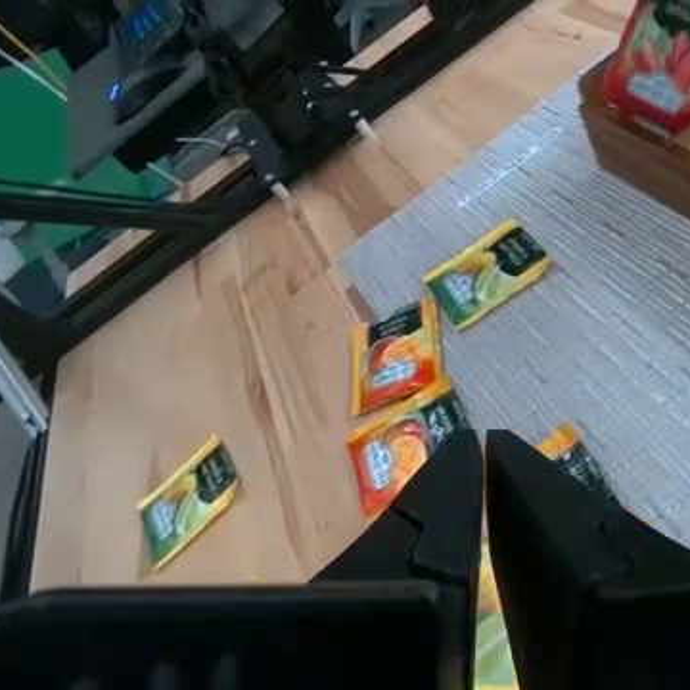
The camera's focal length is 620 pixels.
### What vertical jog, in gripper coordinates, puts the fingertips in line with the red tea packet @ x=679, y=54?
8.9cm up.

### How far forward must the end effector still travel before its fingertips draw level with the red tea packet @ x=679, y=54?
28.1cm.

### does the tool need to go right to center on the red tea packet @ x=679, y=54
Yep.

